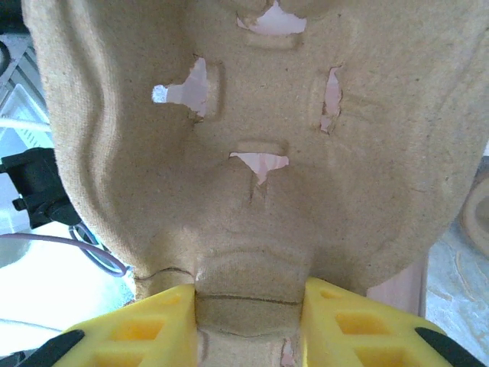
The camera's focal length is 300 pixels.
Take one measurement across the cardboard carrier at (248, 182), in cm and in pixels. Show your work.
Actual span ≈ 10.5 cm
Endpoints: (63, 182), (471, 182)
Apparent span = 471 − 63 = 408 px
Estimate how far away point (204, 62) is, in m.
0.098
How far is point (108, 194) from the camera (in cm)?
8.0
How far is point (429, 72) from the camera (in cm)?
7.1
